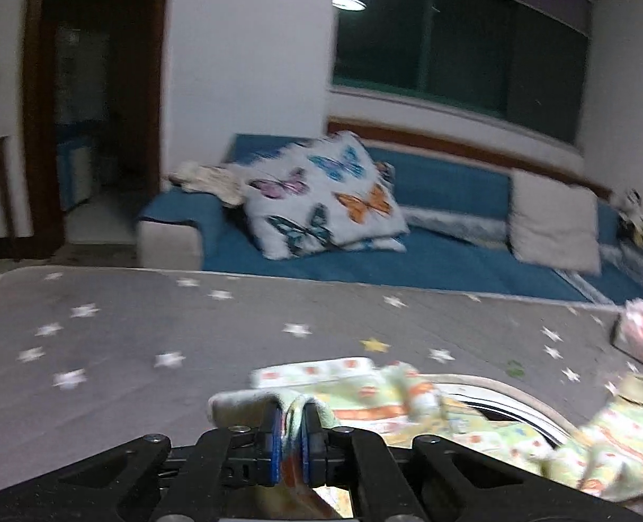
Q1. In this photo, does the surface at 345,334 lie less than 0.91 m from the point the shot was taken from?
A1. yep

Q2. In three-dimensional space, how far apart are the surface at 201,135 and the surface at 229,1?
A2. around 0.70 m

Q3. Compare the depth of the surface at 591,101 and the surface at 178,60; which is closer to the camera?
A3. the surface at 178,60

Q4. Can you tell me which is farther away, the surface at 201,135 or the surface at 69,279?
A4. the surface at 201,135

